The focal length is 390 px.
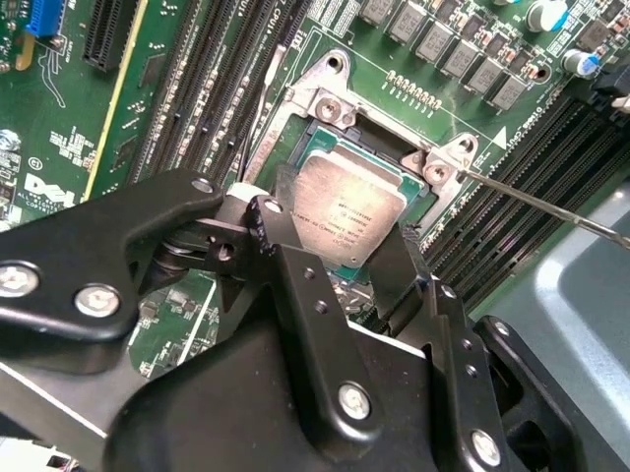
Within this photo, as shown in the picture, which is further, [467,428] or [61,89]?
[61,89]

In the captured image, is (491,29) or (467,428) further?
(491,29)

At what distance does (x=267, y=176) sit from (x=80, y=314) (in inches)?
3.91

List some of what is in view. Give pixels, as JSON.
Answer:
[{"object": "thin wire locking lever", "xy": [540, 204]}]

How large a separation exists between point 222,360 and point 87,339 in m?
0.02

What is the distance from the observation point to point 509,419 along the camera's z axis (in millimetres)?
95

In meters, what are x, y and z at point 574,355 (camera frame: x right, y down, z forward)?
(0.095, 0.044, 0.140)

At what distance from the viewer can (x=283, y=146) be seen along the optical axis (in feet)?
0.47

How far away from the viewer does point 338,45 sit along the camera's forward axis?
0.413 ft

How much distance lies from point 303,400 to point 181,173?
69 mm

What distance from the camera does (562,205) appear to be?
0.507ft

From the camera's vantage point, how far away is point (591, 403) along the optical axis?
127 millimetres

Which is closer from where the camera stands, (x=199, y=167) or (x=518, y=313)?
(x=199, y=167)

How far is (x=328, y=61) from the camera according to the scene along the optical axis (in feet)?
0.42

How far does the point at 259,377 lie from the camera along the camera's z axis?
0.07 metres

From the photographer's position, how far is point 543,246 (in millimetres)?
165

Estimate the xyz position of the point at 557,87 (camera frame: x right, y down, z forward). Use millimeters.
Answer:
(83, -50, 131)

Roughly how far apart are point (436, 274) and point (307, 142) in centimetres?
8.2
